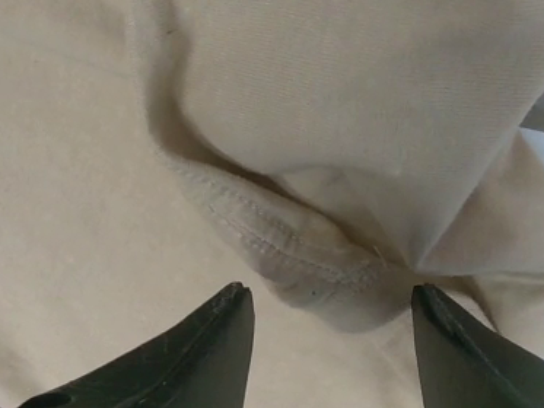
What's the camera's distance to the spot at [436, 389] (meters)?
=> 0.110 meters.
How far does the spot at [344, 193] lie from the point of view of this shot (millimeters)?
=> I'd say 145 millimeters.
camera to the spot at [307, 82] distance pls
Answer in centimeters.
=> I'd estimate 12.4 centimeters.
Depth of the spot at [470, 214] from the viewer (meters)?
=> 0.137 meters or so.
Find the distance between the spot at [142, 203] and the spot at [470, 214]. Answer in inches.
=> Somewhere around 4.2 inches.
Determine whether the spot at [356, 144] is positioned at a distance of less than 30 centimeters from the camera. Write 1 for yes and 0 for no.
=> 1
